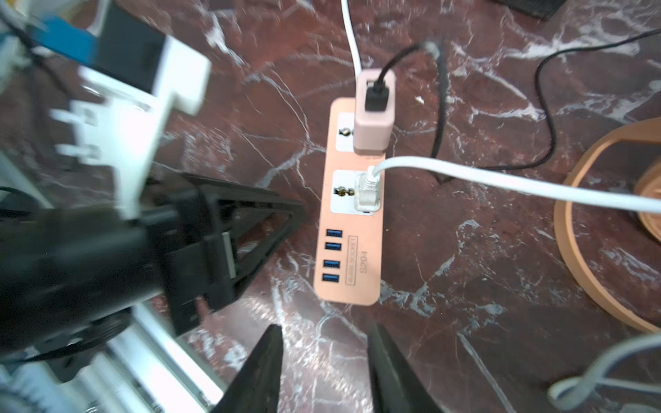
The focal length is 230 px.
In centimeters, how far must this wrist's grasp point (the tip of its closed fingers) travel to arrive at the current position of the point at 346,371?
11.8

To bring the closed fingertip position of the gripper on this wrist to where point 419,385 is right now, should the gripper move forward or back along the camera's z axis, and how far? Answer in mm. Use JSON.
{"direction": "back", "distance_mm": 30}

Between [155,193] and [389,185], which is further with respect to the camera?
[389,185]

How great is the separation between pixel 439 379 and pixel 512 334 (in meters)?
0.065

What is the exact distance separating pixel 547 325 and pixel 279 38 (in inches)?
14.13

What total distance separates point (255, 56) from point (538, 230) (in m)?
0.323

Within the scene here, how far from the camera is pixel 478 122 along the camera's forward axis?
0.219 m

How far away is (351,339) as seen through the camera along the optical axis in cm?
19.0

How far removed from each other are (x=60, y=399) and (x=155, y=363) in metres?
0.089

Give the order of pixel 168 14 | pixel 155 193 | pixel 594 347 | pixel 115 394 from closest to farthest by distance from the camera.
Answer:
pixel 155 193
pixel 594 347
pixel 115 394
pixel 168 14

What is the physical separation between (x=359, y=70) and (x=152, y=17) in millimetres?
286

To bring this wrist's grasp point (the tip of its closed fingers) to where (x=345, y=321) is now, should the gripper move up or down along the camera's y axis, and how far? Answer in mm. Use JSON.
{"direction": "down", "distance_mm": 42}

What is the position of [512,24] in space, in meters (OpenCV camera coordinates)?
(0.193, -0.172, 0.238)

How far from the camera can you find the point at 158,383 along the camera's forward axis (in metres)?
0.200

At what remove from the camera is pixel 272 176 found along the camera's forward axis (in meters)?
0.232

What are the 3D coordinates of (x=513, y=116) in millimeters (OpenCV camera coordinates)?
(176, -76, 216)

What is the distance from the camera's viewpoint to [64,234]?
0.107 metres

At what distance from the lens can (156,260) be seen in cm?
10.9

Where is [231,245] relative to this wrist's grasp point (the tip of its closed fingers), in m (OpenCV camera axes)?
(-0.056, -0.027, 0.042)

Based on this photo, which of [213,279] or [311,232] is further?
[311,232]

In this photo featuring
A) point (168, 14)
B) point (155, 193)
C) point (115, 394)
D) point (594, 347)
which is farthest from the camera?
point (168, 14)

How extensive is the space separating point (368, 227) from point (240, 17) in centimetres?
28.9

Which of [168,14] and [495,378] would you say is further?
[168,14]

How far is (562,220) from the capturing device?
183 millimetres

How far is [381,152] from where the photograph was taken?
0.182 meters

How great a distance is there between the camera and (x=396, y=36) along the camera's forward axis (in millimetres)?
252

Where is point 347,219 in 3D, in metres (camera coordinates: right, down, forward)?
(0.017, 0.011, 0.183)
